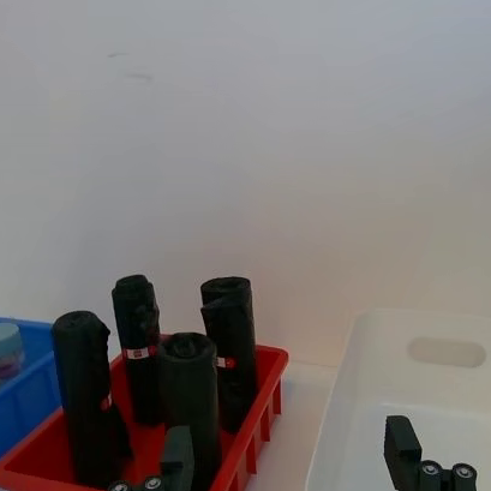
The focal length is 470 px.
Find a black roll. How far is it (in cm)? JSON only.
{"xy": [100, 443], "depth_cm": 39.8}
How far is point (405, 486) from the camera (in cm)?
14.2
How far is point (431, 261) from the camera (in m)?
0.531
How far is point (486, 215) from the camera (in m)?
0.496
